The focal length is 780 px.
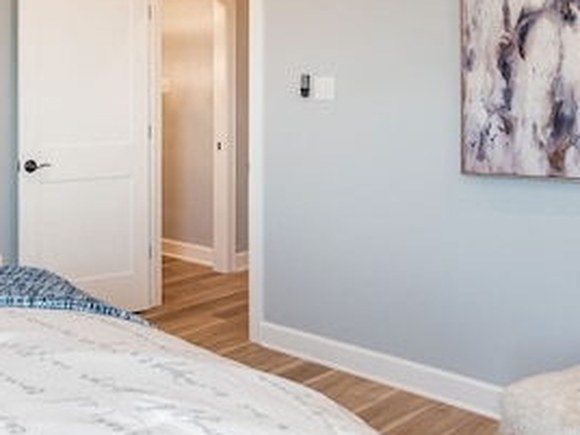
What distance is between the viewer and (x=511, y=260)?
3297 mm

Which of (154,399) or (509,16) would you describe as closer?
(154,399)

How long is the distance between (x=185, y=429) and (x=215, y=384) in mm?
224

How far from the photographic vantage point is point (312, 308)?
3.96 metres

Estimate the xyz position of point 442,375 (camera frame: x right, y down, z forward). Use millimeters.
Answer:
(636, 662, 3538)

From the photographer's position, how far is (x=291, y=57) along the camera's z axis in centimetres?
386

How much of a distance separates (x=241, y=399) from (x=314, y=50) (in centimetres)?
251

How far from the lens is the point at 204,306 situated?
16.1 feet

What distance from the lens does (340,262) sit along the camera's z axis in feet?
12.5

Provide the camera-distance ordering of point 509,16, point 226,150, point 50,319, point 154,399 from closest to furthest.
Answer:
point 154,399
point 50,319
point 509,16
point 226,150

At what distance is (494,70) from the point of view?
316 centimetres

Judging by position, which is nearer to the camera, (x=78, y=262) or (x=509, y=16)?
(x=509, y=16)

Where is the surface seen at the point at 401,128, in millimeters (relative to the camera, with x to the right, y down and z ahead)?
(486, -400, 3525)

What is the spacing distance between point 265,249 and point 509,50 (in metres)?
1.62

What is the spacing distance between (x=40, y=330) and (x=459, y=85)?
210 centimetres

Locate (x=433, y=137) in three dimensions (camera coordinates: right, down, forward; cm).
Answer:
(61, -35, 343)

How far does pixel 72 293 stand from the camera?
2257mm

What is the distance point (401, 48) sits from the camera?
3.48m

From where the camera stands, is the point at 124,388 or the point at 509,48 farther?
the point at 509,48

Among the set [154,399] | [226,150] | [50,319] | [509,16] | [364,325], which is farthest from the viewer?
[226,150]

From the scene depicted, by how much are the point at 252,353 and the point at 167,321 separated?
74 cm

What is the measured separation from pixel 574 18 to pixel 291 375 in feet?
6.46

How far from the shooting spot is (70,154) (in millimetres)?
4199
